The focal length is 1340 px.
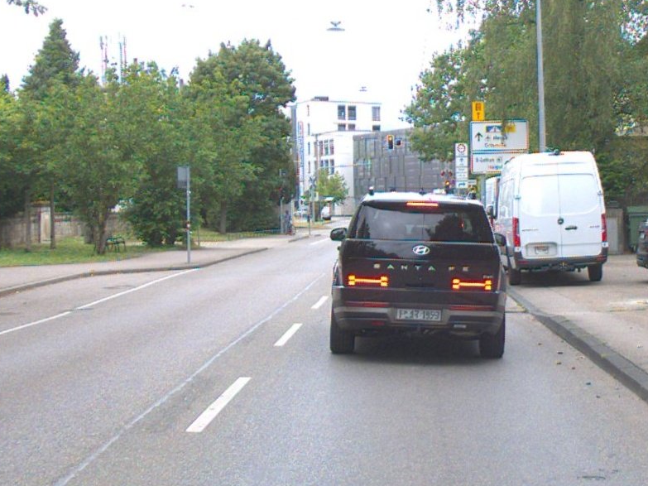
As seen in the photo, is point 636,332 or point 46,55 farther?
point 46,55

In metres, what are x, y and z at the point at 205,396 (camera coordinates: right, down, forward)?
(-0.95, 1.19, 10.96)

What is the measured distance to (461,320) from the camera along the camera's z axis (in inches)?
520

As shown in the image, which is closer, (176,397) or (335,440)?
(335,440)

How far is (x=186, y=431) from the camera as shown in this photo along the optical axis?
366 inches

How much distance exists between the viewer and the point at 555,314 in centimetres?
1955

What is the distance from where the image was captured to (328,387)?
38.8 ft

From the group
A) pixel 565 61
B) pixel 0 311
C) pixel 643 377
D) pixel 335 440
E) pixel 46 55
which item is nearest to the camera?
pixel 335 440

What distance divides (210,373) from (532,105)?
3134cm

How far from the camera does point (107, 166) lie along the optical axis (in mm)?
45899

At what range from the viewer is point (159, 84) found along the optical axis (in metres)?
55.2

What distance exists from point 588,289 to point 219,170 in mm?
35692

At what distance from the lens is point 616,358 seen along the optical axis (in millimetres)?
13060

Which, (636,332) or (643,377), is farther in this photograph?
(636,332)

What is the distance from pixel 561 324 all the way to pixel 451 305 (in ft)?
15.6

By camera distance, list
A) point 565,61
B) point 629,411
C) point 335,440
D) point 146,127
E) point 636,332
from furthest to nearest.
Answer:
point 146,127, point 565,61, point 636,332, point 629,411, point 335,440

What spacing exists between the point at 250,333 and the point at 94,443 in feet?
25.9

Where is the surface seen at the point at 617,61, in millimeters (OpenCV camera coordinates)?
(9337, -5505, 41875)

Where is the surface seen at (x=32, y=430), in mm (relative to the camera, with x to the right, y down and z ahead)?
(-1997, 1233, 9458)

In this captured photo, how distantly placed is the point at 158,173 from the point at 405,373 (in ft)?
143

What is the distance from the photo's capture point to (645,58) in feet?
151

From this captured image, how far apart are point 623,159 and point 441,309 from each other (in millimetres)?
30359

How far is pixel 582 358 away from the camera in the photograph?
14.3m
